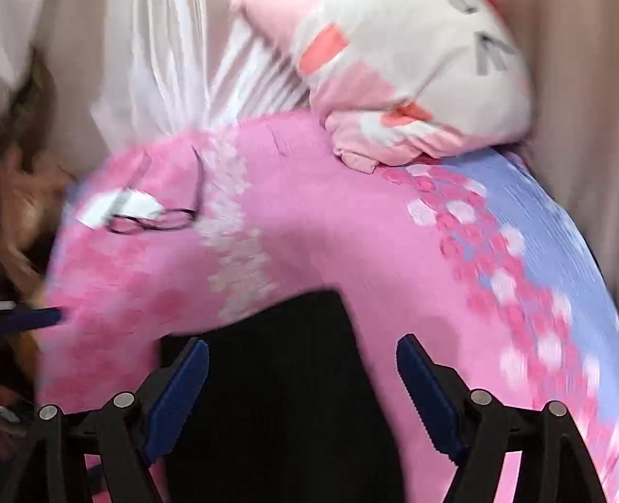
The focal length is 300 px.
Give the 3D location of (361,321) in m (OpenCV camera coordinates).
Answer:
(0.045, 0.060, 0.245)

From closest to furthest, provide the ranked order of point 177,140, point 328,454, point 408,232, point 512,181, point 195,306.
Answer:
point 328,454 < point 195,306 < point 408,232 < point 512,181 < point 177,140

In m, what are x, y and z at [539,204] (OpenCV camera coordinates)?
(0.335, -0.070, 0.329)

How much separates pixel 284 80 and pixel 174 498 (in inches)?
22.25

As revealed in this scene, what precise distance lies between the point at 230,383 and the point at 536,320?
29.9 centimetres

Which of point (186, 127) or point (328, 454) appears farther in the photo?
point (186, 127)

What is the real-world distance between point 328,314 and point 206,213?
0.186 meters

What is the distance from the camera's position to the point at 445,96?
299 millimetres

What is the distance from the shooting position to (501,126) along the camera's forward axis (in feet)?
1.059

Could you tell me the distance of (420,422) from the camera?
190 mm

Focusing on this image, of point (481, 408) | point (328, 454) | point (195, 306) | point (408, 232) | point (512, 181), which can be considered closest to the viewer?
point (481, 408)

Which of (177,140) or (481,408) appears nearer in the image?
(481,408)

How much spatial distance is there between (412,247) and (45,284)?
0.438 metres

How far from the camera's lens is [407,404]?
0.657ft

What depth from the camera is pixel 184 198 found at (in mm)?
341

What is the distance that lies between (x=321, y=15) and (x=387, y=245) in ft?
0.952

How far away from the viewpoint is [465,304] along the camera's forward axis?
0.252m

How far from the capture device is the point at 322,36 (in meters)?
0.297

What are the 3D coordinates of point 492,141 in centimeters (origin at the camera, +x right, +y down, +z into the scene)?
(26.6, -16.1, 34.9)

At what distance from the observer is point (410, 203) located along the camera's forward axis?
33.3 centimetres

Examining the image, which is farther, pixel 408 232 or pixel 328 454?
pixel 408 232

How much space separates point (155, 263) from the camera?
0.280 m

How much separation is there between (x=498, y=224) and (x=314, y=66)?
30.9 cm
